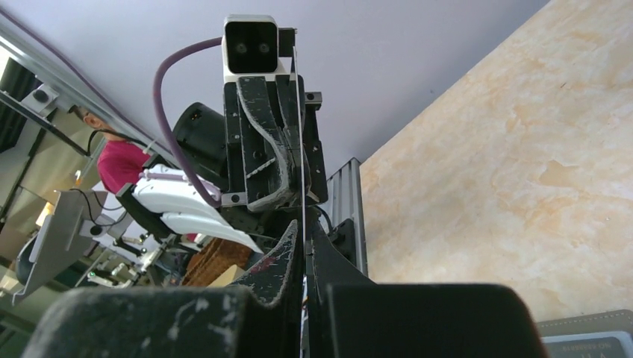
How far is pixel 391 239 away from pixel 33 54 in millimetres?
762

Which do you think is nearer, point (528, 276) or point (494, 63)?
point (528, 276)

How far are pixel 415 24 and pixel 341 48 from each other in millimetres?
137

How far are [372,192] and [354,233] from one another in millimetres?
90

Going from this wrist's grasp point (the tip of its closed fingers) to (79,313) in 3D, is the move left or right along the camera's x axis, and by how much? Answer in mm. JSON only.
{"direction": "left", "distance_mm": 20}

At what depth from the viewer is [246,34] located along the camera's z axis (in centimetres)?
25.4

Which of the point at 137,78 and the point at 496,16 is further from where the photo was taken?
the point at 137,78

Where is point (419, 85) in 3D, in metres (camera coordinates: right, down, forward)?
(0.200, -0.187, 0.628)

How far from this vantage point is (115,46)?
623 millimetres

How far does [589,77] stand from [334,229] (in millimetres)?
395

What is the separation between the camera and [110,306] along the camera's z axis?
0.105 ft

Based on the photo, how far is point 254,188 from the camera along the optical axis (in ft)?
0.743

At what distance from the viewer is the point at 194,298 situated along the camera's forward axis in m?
0.033

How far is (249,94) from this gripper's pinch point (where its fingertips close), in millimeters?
127

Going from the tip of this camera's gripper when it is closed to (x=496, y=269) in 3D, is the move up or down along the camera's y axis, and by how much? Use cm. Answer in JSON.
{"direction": "down", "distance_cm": 6.0}

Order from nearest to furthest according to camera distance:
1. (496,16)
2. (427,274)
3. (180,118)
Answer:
(180,118), (427,274), (496,16)

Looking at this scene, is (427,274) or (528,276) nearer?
(528,276)

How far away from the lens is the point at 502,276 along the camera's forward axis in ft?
0.930

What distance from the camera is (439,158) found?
47.2 centimetres

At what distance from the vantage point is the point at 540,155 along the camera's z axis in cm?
33.3

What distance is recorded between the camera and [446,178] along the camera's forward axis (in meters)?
0.432

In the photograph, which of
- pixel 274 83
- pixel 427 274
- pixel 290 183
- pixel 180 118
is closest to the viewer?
pixel 290 183

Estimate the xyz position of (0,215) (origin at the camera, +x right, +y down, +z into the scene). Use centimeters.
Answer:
(-353.5, 37.9, 357.0)

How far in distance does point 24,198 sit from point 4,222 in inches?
12.27

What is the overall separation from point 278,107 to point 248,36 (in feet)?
0.236

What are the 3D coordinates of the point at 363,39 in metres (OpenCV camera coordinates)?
(0.085, -0.260, 0.591)

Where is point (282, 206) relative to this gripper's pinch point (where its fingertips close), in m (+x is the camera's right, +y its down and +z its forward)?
(-0.018, -0.004, 0.061)
